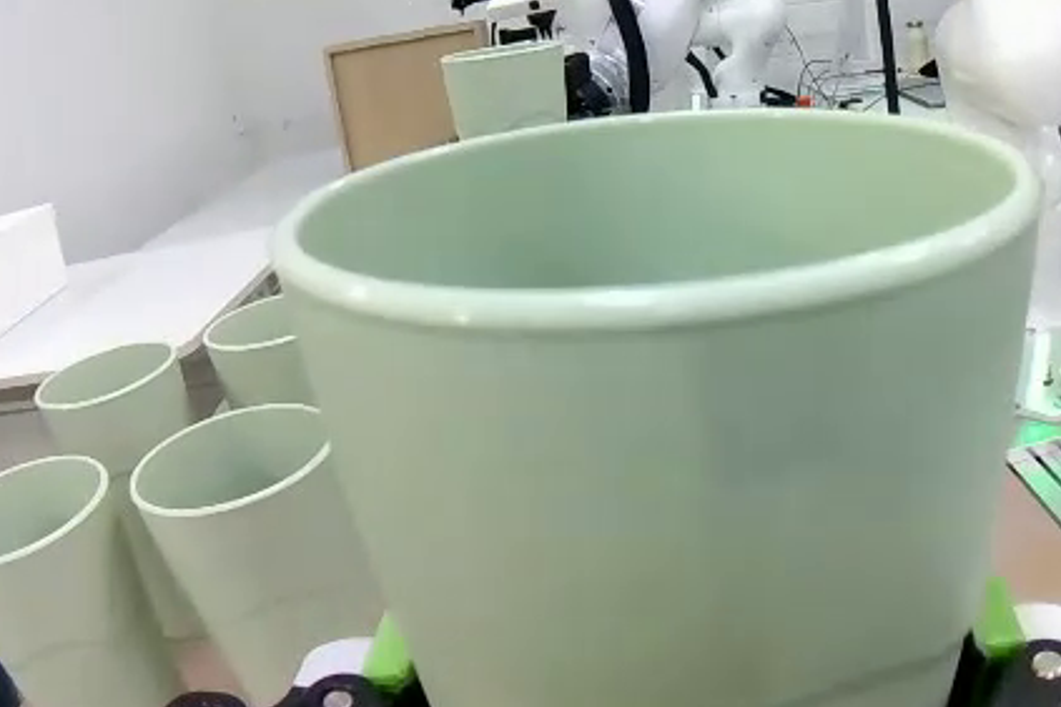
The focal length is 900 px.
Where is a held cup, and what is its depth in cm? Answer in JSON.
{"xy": [675, 457], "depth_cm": 6.5}
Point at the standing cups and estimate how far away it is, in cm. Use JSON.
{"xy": [61, 617], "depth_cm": 28.6}
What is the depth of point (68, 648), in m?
0.29
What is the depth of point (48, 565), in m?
0.28
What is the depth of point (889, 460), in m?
0.07
